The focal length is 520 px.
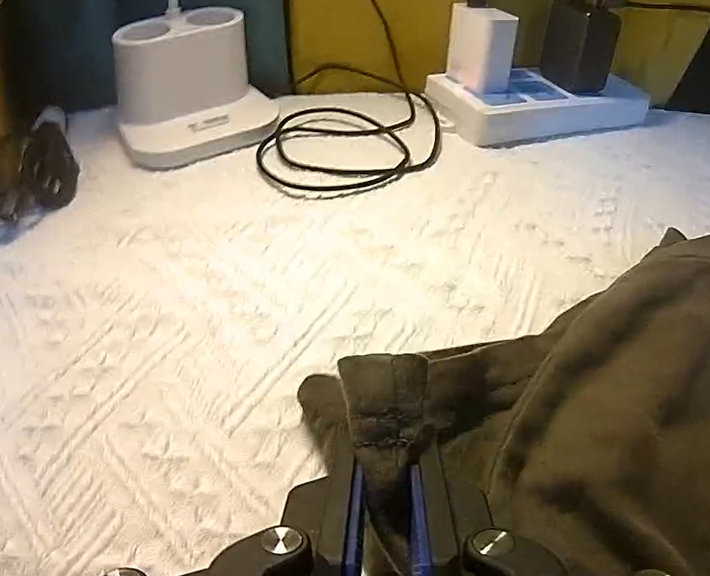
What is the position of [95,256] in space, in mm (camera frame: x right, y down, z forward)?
(-128, -16, 234)

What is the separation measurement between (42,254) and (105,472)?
0.14 meters

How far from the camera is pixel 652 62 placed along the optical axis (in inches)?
14.82

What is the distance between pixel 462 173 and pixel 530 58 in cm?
15.5

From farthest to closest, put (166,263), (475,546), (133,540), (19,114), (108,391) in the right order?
(19,114) → (166,263) → (108,391) → (133,540) → (475,546)

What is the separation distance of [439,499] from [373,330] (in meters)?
0.12

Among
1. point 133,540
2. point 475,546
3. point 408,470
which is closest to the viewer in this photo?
point 475,546

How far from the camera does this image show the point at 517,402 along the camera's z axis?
14.9 centimetres

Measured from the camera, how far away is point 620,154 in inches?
13.19

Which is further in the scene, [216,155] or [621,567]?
[216,155]

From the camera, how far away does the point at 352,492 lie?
3.70 inches

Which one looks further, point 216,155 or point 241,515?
point 216,155

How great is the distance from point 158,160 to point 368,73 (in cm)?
17.5

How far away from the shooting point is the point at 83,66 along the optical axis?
1.043 ft

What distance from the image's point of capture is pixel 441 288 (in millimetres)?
226

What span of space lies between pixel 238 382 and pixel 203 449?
0.03 meters

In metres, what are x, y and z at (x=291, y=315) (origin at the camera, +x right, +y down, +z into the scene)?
(-0.026, 0.011, 0.211)

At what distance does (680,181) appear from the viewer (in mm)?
315

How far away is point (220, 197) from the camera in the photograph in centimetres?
27.2

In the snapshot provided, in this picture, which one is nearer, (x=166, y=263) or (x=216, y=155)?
(x=166, y=263)

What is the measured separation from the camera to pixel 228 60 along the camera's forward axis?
0.32 meters

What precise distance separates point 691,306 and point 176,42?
313 millimetres

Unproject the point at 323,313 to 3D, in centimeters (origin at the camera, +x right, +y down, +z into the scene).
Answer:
(-1.3, 1.0, 21.3)
